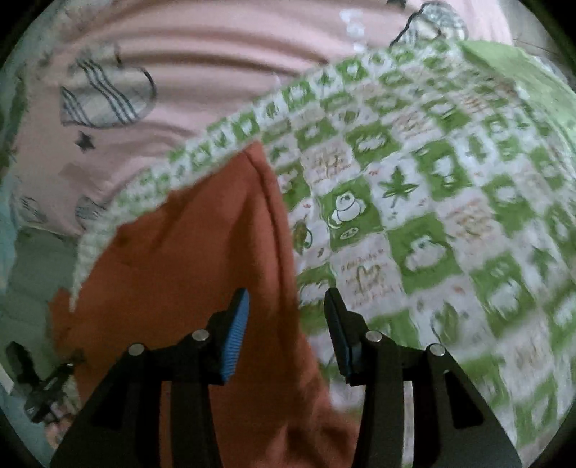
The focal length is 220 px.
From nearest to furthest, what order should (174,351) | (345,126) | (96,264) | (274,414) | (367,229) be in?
(174,351) → (274,414) → (367,229) → (345,126) → (96,264)

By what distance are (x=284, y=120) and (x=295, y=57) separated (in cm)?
11.1

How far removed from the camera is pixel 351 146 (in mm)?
177

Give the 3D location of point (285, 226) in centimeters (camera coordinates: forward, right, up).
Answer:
(17.5, 0.0, 0.9)

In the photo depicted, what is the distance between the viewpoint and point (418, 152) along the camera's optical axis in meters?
0.14

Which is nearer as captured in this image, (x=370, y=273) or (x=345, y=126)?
(x=370, y=273)

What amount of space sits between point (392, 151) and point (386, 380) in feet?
0.54

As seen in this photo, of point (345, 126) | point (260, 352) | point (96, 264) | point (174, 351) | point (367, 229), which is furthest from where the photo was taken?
point (96, 264)

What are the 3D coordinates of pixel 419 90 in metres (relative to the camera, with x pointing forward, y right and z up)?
(0.171, 0.148, 0.162)

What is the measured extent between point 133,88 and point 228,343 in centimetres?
38.3

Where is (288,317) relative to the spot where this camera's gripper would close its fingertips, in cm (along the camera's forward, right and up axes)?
(0.4, 0.1, -1.4)

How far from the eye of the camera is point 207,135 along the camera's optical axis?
31.2cm

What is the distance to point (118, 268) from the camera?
0.26 metres

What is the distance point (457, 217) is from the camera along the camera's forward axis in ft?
0.38

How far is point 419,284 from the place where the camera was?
113mm

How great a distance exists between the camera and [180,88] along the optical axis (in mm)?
255

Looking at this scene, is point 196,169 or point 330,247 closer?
point 330,247

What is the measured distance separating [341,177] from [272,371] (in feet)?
0.49

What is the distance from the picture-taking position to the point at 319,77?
0.813 ft

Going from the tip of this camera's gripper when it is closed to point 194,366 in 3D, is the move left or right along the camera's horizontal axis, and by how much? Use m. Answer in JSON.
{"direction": "left", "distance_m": 0.032}

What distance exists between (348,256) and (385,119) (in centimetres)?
13.8

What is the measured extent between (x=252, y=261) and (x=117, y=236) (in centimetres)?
30.2

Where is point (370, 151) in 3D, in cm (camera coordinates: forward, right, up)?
(16.6, 7.0, 7.2)

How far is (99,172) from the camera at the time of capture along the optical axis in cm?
32.4

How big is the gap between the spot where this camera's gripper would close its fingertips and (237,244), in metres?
0.07

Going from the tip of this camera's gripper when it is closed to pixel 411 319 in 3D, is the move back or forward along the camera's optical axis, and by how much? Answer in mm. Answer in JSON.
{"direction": "back", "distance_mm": 21}

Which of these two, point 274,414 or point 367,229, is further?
point 367,229
